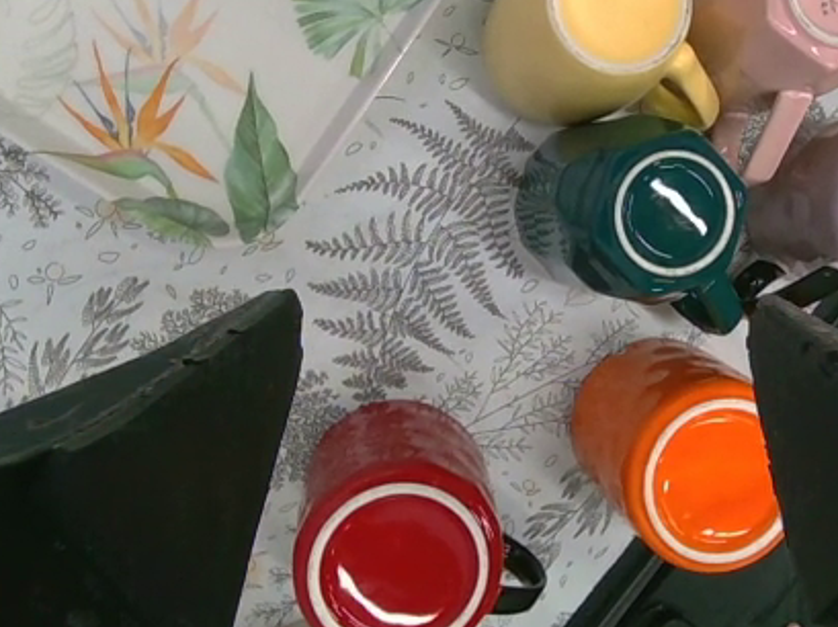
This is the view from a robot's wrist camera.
Suppose the teal mug at 630,207 is dragged straight away from the red mug at 406,552. Which way does it move in the camera's view, right or left?
right
With y pointing up, when moving the mouse from the teal mug at 630,207 to the red mug at 406,552, is the vertical offset negative or positive?
negative
If the camera had to face the teal mug at 630,207 squarely, which way would it rotate, right or left?
right
To get the red mug at 406,552 farther from the gripper, should someone slide it right or left in the camera image?
left
